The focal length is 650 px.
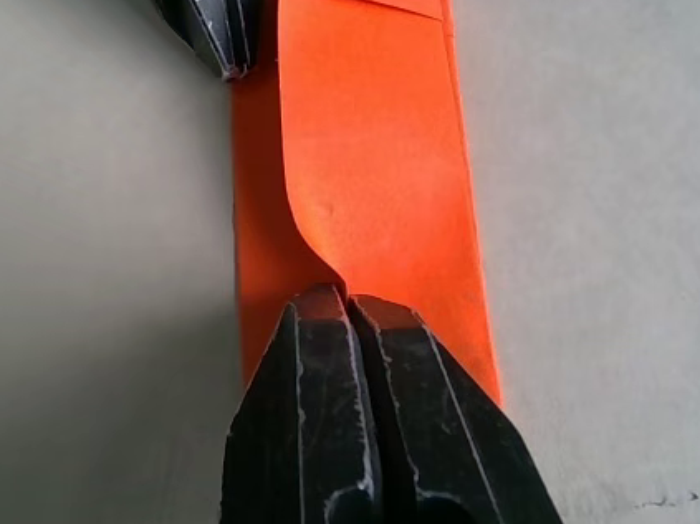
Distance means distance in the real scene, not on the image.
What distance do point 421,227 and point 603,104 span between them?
4.4 centimetres

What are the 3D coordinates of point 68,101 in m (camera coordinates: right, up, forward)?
(-0.055, 0.031, 0.121)

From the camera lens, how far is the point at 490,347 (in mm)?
112

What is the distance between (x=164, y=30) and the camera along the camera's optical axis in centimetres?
12.7

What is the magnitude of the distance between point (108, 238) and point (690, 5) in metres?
0.12

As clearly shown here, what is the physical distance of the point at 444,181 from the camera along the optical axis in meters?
0.11

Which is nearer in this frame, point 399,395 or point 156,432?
point 399,395

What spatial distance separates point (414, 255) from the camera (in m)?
0.11

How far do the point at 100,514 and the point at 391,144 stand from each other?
0.250 ft

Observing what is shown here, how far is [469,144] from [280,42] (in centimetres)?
3.9

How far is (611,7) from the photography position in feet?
0.43

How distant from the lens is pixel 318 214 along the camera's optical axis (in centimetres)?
10.7

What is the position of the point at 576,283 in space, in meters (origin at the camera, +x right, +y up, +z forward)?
(0.038, -0.003, 0.112)

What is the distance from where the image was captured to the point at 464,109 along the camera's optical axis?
120 mm

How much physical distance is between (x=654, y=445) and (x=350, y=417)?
6.2cm

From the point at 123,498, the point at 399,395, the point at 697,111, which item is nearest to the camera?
the point at 399,395

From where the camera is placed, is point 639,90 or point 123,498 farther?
point 639,90

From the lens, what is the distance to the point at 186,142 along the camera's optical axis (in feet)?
0.39

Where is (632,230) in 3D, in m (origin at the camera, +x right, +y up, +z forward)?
(0.049, 0.006, 0.115)

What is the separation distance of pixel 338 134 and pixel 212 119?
0.03 m

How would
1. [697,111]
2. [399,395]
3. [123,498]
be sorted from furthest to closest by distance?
[697,111]
[123,498]
[399,395]

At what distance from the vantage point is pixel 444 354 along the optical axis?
7.8 centimetres
